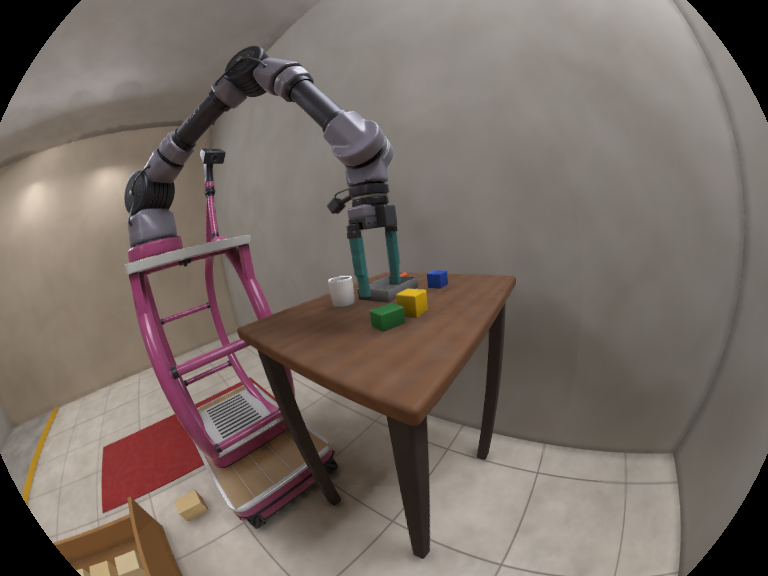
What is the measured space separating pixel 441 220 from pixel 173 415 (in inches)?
80.58

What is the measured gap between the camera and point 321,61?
0.972m

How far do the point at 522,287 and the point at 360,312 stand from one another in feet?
1.857

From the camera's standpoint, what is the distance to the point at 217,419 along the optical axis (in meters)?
0.860

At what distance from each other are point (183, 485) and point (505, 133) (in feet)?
6.554

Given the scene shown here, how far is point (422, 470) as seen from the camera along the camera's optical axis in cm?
32.6

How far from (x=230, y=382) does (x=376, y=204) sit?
1937mm

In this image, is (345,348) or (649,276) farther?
(649,276)

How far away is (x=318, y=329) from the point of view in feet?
1.567

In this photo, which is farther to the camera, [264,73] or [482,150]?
[482,150]

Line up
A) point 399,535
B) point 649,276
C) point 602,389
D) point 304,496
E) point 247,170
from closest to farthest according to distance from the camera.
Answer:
1. point 649,276
2. point 399,535
3. point 602,389
4. point 304,496
5. point 247,170

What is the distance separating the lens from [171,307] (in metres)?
2.066

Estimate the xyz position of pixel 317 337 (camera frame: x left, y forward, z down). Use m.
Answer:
(0.120, 0.440, 0.090)

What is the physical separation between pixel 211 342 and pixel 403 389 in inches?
120.45

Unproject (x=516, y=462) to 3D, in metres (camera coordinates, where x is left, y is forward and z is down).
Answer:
(-0.553, 0.772, 0.728)

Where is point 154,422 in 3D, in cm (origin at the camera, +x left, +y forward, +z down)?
(160.8, 105.6, 94.3)

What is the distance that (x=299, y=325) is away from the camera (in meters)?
0.511

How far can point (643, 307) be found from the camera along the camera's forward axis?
49.7cm

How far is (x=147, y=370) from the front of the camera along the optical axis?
1.762 metres

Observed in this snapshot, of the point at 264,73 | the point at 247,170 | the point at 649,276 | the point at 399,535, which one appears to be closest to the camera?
the point at 264,73

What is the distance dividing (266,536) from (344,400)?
3.032ft

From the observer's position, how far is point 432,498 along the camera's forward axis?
70.6 centimetres

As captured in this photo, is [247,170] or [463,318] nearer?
[463,318]
